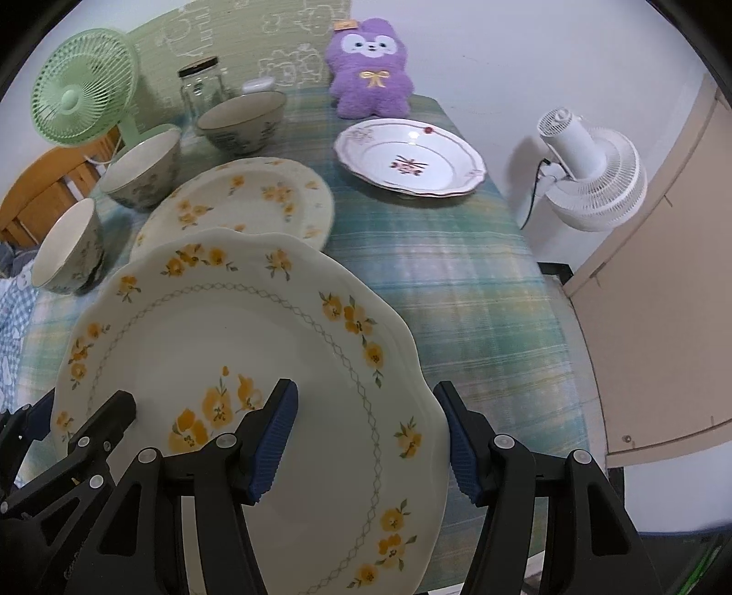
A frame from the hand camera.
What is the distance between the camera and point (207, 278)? Roughly 5.2 inches.
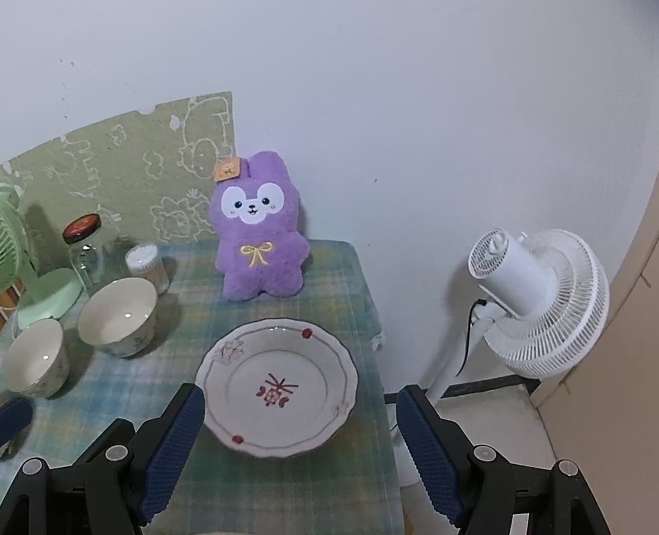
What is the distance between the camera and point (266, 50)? Roughly 14.7 inches.
